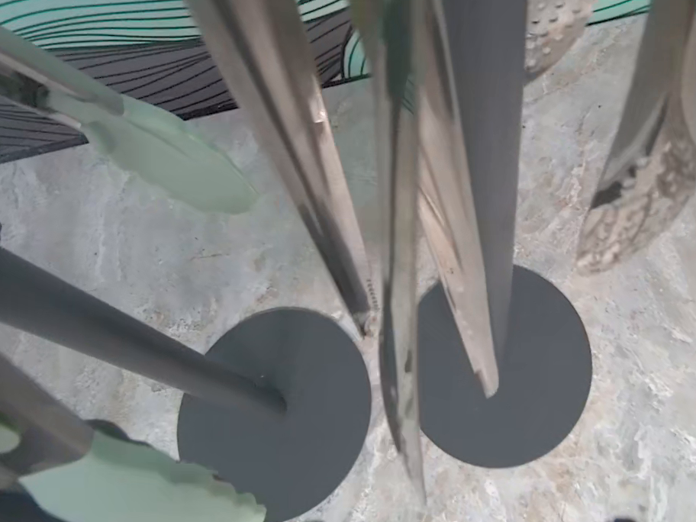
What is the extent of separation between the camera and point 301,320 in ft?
1.383

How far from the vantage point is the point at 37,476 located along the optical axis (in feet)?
0.452

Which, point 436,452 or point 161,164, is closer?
point 161,164

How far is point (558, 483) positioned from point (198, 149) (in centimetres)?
28.9

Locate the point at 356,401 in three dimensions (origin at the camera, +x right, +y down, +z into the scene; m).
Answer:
(0.010, 0.096, 0.385)

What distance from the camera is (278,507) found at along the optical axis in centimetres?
37.4

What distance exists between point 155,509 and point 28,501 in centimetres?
2.9

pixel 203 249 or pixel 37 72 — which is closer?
pixel 37 72

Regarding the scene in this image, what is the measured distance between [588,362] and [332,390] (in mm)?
189

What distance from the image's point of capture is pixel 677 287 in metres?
0.348

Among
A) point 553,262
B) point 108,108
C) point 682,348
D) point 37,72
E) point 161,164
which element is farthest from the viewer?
point 553,262

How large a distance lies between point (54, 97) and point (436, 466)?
0.294 metres

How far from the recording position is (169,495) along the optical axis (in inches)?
6.11

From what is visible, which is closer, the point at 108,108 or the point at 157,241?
the point at 108,108

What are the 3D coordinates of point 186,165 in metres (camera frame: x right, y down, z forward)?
(-0.059, -0.035, 0.218)

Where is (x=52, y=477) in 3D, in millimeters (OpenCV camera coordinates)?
(-65, 46, 138)

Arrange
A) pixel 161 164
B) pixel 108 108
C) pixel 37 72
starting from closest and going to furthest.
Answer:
pixel 37 72, pixel 108 108, pixel 161 164

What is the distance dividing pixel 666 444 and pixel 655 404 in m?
0.026

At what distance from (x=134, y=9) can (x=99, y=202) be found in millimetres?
158

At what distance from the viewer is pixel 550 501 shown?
324mm

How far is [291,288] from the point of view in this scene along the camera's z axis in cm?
43.5

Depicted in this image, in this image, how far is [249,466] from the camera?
389 mm

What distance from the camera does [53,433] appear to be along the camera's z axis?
0.131 m
